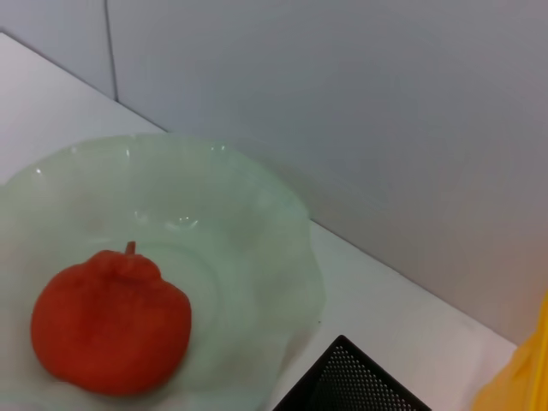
### From where the camera stands, is the orange near <110, 322> or the pale green fruit plate near <248, 247> closer? Answer in a sentence.
Measured from the camera, the closer of the orange near <110, 322> and the pale green fruit plate near <248, 247> is the orange.

### How far would I have to move to get from the orange near <110, 322> to point <259, 140> in a straight line? Give it in cm. No need to be exact. Answer in a sentence.
The distance separating the orange near <110, 322> and point <259, 140> is roughly 18 centimeters.

### Which is nearer to us in this shot, point <258, 364> or point <259, 194>? Answer in a sentence.
Looking at point <258, 364> and point <259, 194>, the camera sits closer to point <258, 364>.

### How far does point <67, 61> lie from the point of view of this shot? Give it in cm. No need to be exact. Answer in a sentence.
Measured from the camera, point <67, 61> is 48 centimeters away.

### What distance is there between the pale green fruit plate near <248, 247> and point <75, 136>? Give it in cm. No need to be exact. Answer in a sentence.
A string stretched from the pale green fruit plate near <248, 247> to point <75, 136> would measure 19 centimeters.

### Please determine how far apart point <67, 61> and point <296, 152> are. Give it in cm. No need to be exact. Answer in a sentence.
The straight-line distance between point <67, 61> and point <296, 152> is 25 centimeters.

